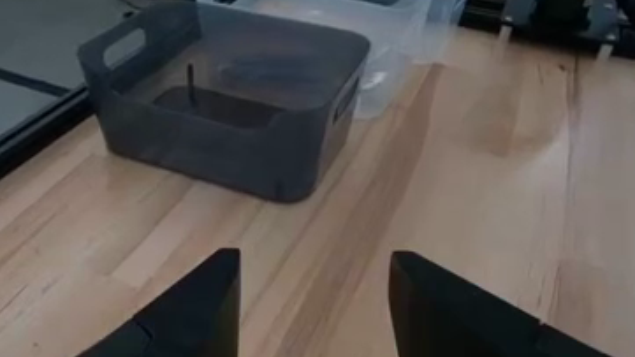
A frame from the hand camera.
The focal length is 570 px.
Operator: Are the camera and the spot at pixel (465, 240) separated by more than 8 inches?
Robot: Yes.
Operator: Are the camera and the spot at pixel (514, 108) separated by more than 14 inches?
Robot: Yes.
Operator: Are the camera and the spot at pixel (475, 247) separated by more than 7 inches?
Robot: Yes.
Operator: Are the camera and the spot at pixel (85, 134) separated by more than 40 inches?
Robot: No.
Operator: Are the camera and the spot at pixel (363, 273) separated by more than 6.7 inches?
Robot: Yes.
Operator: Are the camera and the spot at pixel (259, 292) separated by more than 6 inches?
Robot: Yes.
